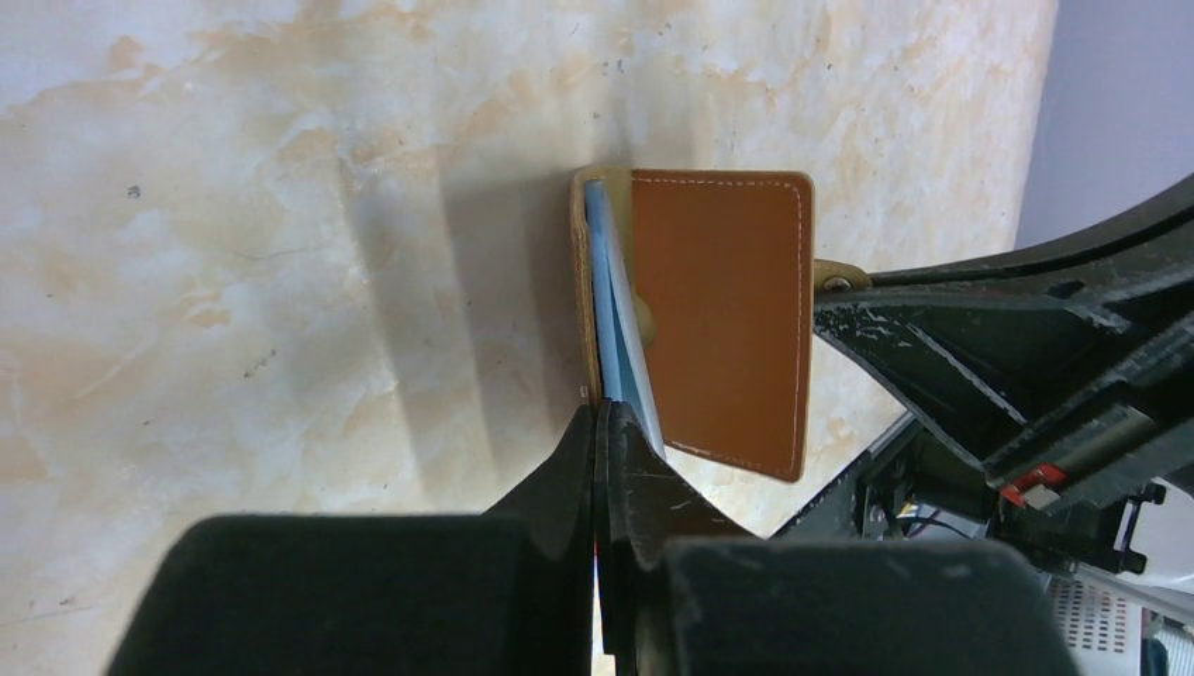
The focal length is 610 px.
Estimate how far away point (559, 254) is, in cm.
20.4
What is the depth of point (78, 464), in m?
0.126
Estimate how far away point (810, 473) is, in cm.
39.1
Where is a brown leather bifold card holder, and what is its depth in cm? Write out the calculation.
Location: (714, 226)
Edges: (685, 451), (694, 172)
Apparent size = √((694 − 685)² + (451 − 172)²) = 279 px
True size ≈ 9.7 cm
Depth = focal length × true size ÷ apparent size = 610 × 9.7 ÷ 279 = 21.2 cm
